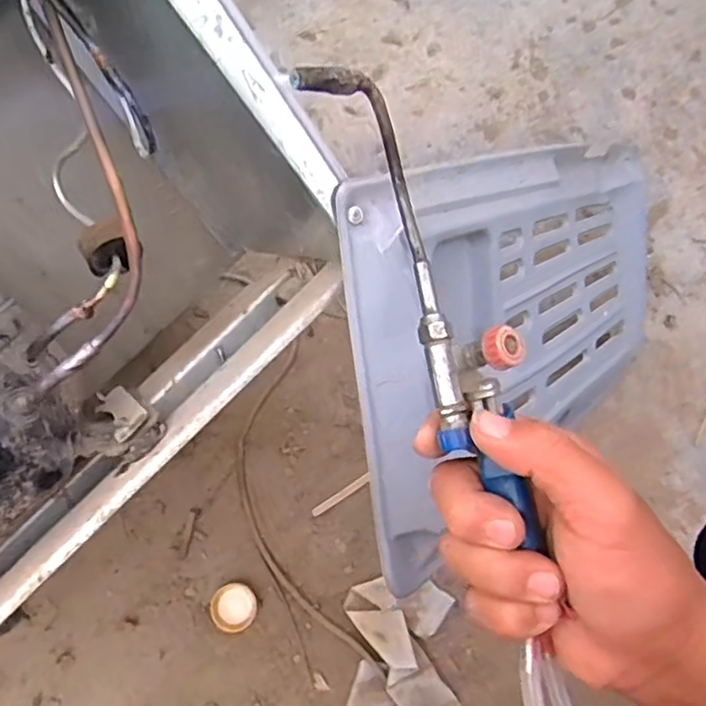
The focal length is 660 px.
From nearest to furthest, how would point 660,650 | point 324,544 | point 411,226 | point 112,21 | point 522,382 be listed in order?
point 660,650, point 411,226, point 112,21, point 522,382, point 324,544

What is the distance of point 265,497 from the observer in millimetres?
775

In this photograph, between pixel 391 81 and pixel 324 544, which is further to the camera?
pixel 391 81

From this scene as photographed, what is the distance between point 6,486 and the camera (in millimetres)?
329

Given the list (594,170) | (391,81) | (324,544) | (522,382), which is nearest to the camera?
(522,382)

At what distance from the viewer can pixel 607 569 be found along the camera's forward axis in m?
0.25

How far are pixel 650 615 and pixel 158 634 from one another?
2.011ft

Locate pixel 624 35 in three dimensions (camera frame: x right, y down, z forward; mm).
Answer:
(439, -514, 1068)

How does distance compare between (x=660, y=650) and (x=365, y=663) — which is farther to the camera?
(x=365, y=663)

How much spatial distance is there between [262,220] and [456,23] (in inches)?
29.62

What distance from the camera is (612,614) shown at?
0.838 ft

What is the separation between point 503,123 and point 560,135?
0.273ft

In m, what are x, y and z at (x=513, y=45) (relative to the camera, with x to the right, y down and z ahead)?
(0.249, -0.475, 1.021)

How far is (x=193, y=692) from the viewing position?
707 mm

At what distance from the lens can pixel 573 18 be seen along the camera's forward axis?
1.06 m

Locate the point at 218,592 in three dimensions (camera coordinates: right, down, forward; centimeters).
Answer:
(-14.9, 26.5, 73.1)

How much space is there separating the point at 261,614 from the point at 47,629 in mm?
229

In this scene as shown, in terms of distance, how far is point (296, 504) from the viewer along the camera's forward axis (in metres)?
0.78

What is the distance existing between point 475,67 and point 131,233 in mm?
849

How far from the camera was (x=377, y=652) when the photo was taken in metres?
0.72

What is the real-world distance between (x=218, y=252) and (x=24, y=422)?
0.24 m

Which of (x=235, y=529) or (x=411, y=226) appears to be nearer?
(x=411, y=226)

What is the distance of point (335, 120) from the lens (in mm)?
952
